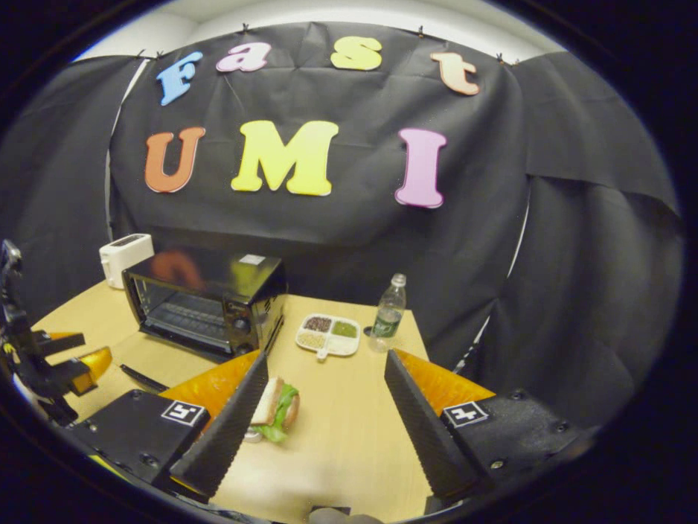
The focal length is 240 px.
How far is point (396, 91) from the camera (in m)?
0.569
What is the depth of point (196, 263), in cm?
50.3
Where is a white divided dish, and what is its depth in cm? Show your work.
Pixel: (319, 340)
Endpoints: (297, 332), (358, 344)
Span in the image = √((358 - 297)² + (344 - 332)²) = 62 px
Actual span ≈ 14.7 cm
Distance from the camera = focal length × actual span / span in the image = 240 × 14.7 / 62 = 56.9 cm
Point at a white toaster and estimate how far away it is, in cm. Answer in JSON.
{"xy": [127, 251], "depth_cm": 62.4}
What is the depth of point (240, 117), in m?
0.655
